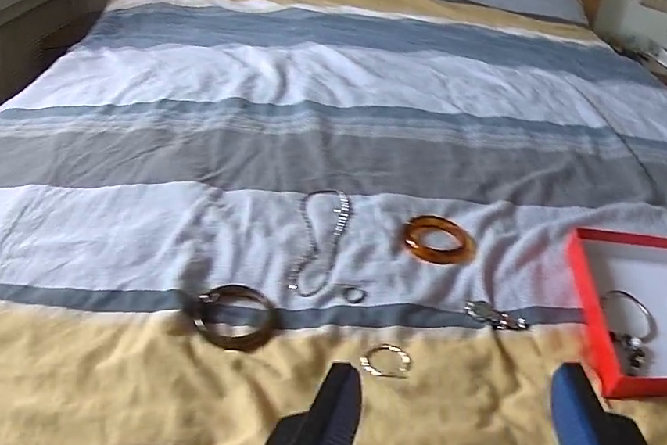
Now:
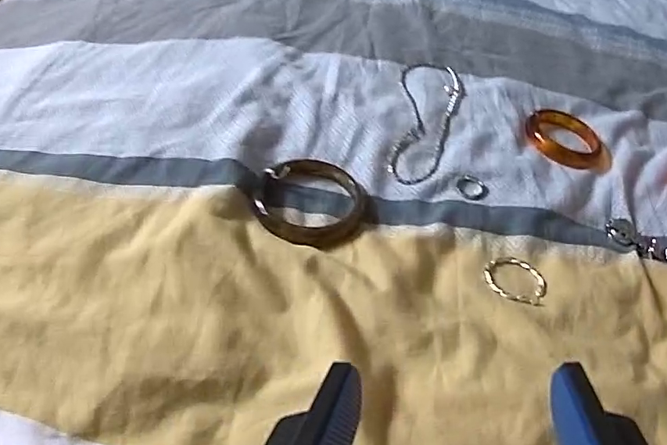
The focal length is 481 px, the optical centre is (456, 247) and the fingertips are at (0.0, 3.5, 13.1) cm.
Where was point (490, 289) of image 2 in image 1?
[366, 370]
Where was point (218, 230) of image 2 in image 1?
[172, 344]
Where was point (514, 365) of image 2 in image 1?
[382, 422]
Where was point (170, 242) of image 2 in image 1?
[139, 355]
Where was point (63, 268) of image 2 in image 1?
[64, 376]
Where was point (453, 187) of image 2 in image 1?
[339, 295]
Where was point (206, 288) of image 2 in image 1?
[167, 385]
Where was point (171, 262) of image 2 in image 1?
[142, 369]
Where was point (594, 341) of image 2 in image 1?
[447, 400]
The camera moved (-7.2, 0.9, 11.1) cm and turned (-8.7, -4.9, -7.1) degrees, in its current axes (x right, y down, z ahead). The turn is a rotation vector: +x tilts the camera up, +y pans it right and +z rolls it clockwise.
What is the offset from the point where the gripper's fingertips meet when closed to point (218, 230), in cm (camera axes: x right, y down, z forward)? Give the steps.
In image 1: (172, 344)
Lens distortion: too large to triangulate
Depth by eye ≈ 26.5 cm
Right of the camera ≈ -14.4 cm
Down from the camera ≈ -1.0 cm
From the fingertips = (right, down, depth) − fingertips = (-14.4, -1.0, 26.5) − (0.0, 3.5, 13.1) = (-14.4, -4.5, 13.4) cm
Between the fingers? no
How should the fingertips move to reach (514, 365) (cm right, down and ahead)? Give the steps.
In image 1: (382, 422)
Lens distortion: too large to triangulate
Depth by eye ≈ 26.1 cm
Right of the camera ≈ 3.2 cm
Down from the camera ≈ 6.6 cm
From the fingertips = (right, down, depth) − fingertips = (3.2, 6.6, 26.1) − (0.0, 3.5, 13.1) = (3.2, 3.1, 13.0) cm
Between the fingers? no
